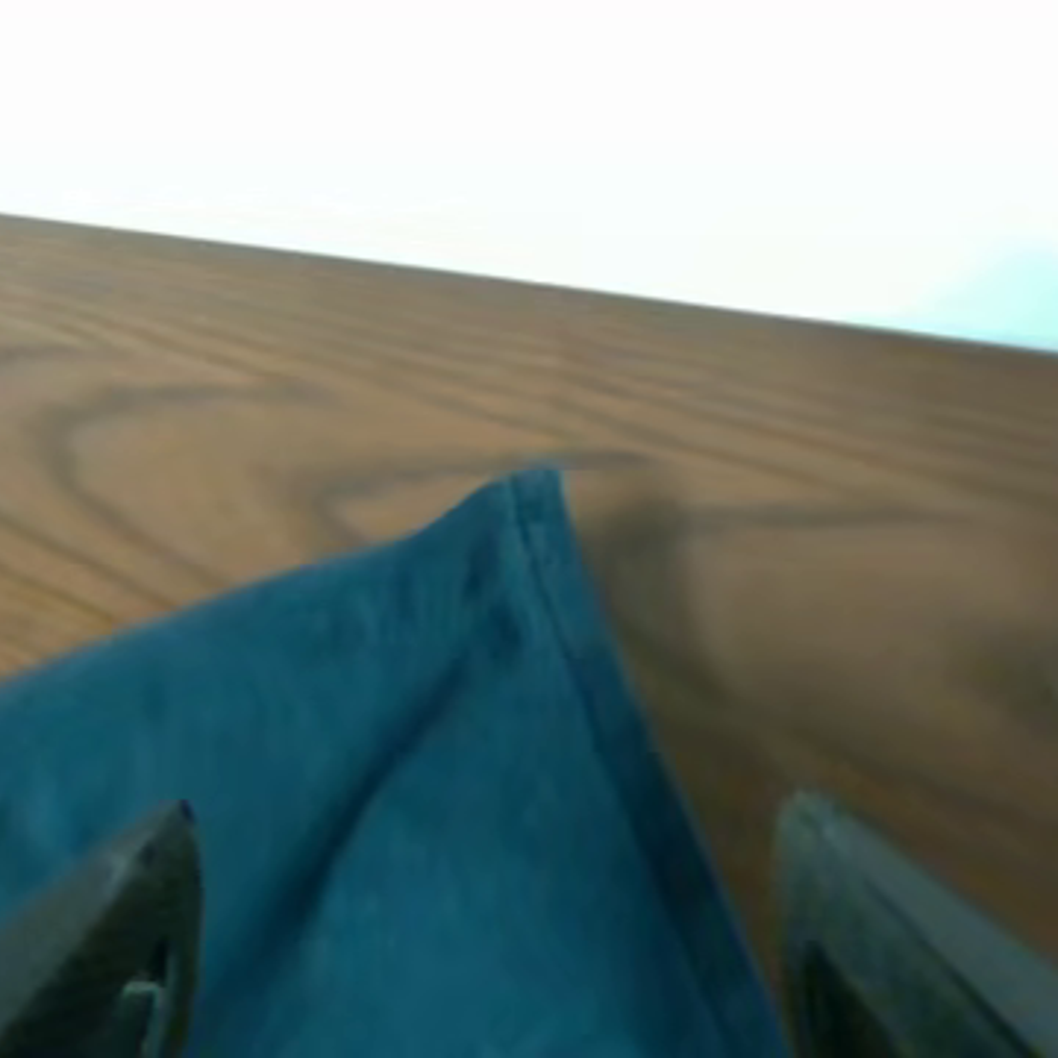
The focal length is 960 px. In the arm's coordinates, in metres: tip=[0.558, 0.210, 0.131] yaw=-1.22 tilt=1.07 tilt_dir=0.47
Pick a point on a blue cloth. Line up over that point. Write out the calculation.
Blue cloth: at (465, 900)
Where the gripper would land: (610, 1052)
Offset right in the picture ≈ -0.032 m
Offset up in the picture ≈ 0.032 m
Picture right, in the arm's axes = (cos(yaw), sin(yaw)) = (cos(-1.22), sin(-1.22)) = (0.344, -0.939)
Picture up, in the arm's axes = (-sin(yaw), cos(yaw)) = (0.939, 0.344)
Move = offset right · picture right + offset up · picture up = -0.032 · (0.344, -0.939) + 0.032 · (0.939, 0.344) = (0.019, 0.041) m
Goal = tip + move = (0.558, 0.210) + (0.019, 0.041) = (0.577, 0.251) m
Length of the move = √(0.019² + 0.041²) = 0.045 m
Lined up before the move (within 0.02 m)? 0.045 ≥ 0.02, so no
